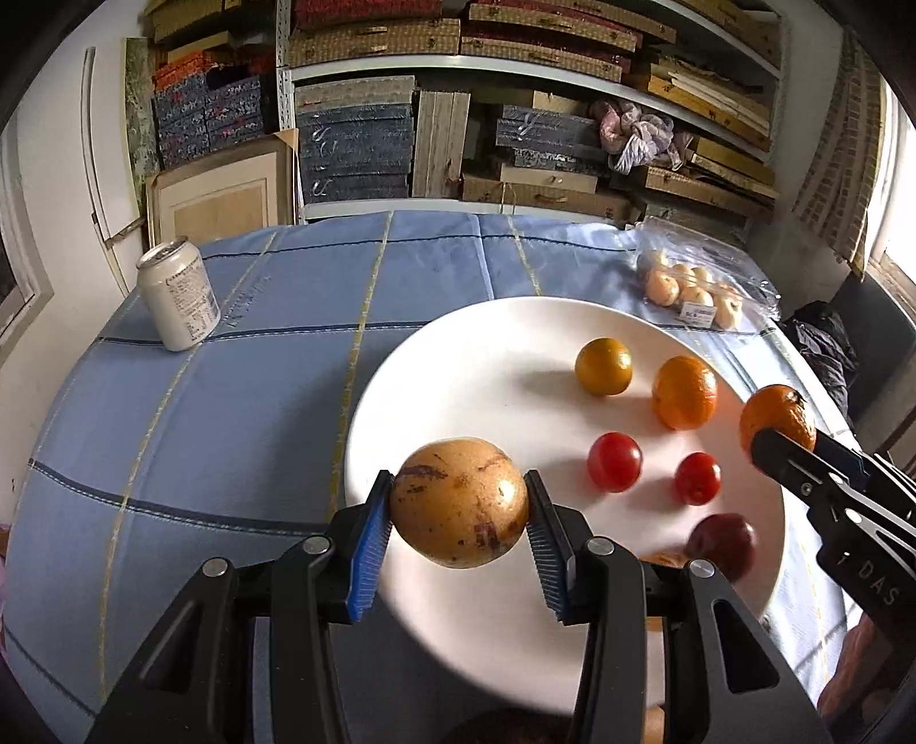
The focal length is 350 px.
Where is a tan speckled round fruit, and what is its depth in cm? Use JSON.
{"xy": [459, 497], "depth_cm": 9.5}
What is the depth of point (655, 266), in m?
0.327
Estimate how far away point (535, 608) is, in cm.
13.3
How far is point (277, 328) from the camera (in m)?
0.265
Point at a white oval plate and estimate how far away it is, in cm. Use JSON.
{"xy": [488, 370], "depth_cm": 22.7}
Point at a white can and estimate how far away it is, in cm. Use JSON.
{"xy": [173, 280], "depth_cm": 19.8}
